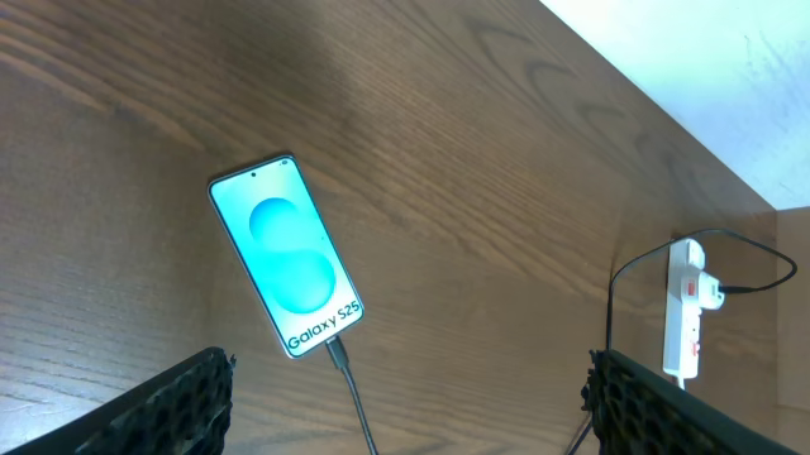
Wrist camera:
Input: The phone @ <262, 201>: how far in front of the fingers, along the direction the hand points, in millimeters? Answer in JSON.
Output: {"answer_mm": 215}
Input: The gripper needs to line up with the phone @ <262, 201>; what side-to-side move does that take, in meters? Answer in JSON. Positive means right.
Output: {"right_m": -0.109}
